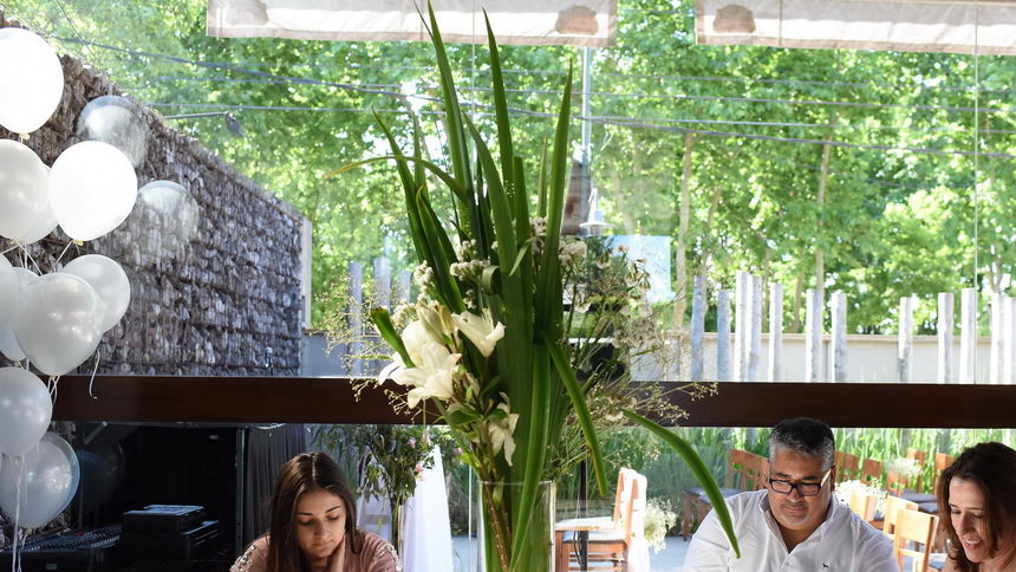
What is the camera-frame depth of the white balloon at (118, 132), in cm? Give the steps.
Edge pixels: (80, 112), (148, 147)
Physical size across the view: about 30.7 cm
Size in the image = sqrt((148 - 80)^2 + (147 - 112)^2) = 76 px
Focal length: about 1060 px
Depth = focal length * physical size / size in the image = 1060 * 30.7 / 76 = 428.2 cm
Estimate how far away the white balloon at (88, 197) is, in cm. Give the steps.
Edge pixels: (92, 141), (92, 240)
Physical size across the view: about 33.0 cm
Size in the image = 240 - 141 = 99 px
Depth = focal length * physical size / size in the image = 1060 * 33.0 / 99 = 353.3 cm
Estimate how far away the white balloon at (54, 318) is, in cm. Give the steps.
Edge pixels: (57, 272), (57, 377)
Physical size across the view: about 31.9 cm
Size in the image = 377 - 272 = 105 px
Depth = focal length * physical size / size in the image = 1060 * 31.9 / 105 = 322.0 cm
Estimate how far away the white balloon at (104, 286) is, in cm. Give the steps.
Edge pixels: (75, 258), (118, 324)
Physical size across the view: about 26.9 cm
Size in the image = sqrt((118 - 75)^2 + (324 - 258)^2) = 79 px
Depth = focal length * physical size / size in the image = 1060 * 26.9 / 79 = 360.9 cm
